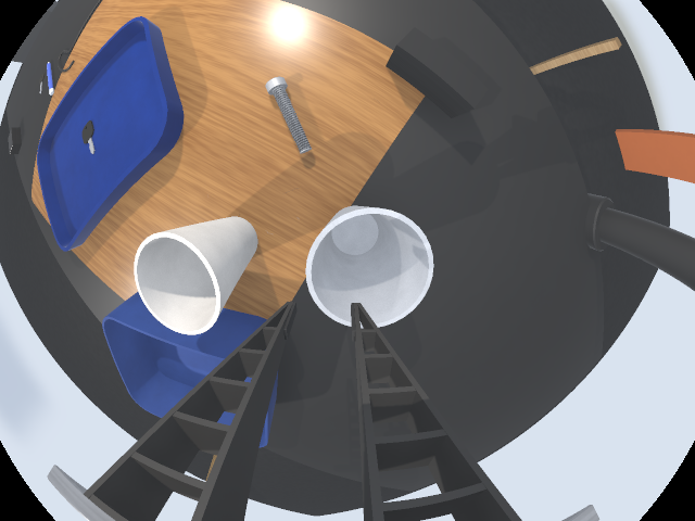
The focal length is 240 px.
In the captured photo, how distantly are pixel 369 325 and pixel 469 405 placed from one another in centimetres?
40.1

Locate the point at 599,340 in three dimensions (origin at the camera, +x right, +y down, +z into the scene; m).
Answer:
(0.643, 0.203, 0.354)

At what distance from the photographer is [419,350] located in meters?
0.288

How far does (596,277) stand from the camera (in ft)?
0.928

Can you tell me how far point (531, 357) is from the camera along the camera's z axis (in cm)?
32.4

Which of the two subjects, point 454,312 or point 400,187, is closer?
point 400,187

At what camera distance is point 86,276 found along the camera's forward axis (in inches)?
8.87

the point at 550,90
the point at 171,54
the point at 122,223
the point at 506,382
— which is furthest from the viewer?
the point at 550,90

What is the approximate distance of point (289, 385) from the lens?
0.298 m

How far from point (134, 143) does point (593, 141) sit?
2495 mm

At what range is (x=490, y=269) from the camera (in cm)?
25.7

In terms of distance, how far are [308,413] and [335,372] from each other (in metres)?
0.103

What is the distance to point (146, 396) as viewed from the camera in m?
0.231

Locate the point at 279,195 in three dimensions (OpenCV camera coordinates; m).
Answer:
(-0.064, -0.061, 0.217)

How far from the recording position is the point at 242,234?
18.8 centimetres

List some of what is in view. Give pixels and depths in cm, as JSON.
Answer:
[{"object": "bin", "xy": [172, 366], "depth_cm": 27.8}, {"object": "tray", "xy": [116, 136], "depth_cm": 17.0}, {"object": "bolt", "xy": [288, 112], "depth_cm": 17.9}, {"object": "cup", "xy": [369, 265], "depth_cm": 21.1}]

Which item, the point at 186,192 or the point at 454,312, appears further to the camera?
the point at 454,312

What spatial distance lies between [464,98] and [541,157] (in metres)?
0.154
